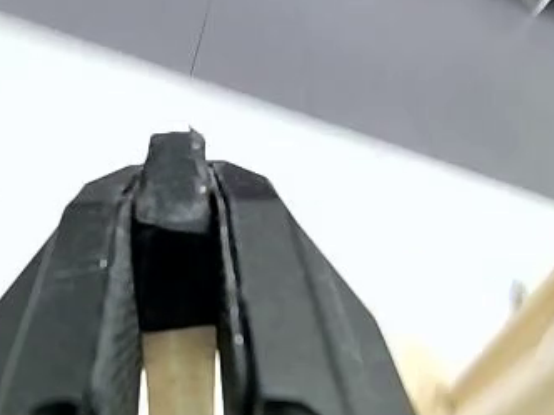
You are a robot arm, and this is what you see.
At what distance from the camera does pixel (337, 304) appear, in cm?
6

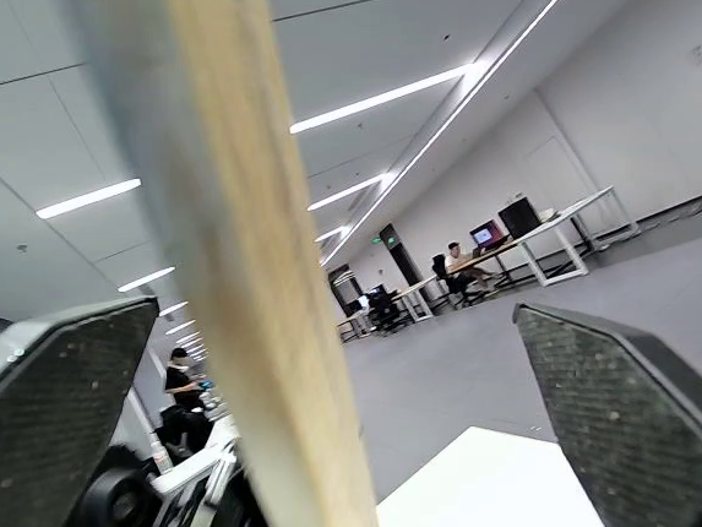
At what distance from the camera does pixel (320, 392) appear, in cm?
9

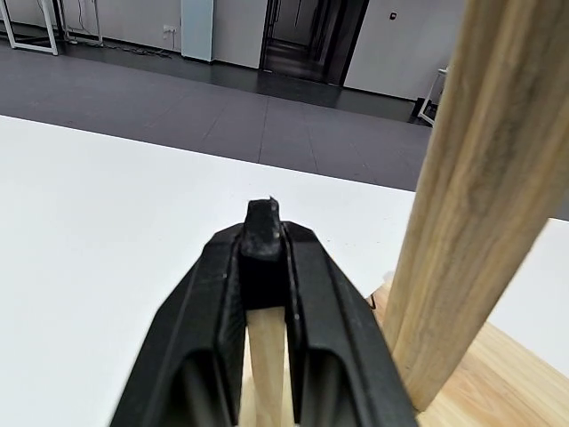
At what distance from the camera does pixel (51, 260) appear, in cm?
23

